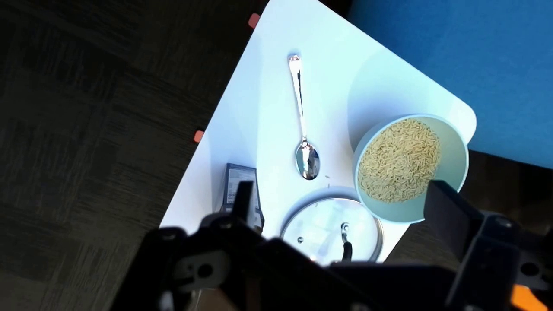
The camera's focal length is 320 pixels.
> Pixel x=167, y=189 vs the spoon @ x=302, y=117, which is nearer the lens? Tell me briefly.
I'd say the spoon @ x=302, y=117.
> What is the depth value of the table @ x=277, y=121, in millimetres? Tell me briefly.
Approximately 436 mm.
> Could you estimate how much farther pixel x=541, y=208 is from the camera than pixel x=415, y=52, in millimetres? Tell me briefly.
It's 711 mm deeper.
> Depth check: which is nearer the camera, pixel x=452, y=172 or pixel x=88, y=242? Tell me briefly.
Looks like pixel x=452, y=172.
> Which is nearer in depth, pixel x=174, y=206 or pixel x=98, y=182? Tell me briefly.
Pixel x=174, y=206.
